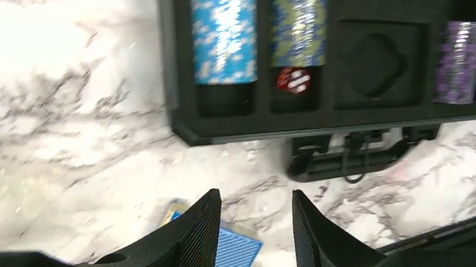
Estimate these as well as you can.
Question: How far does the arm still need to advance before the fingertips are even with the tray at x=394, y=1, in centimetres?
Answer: about 16.9 centimetres

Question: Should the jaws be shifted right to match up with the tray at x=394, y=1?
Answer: yes

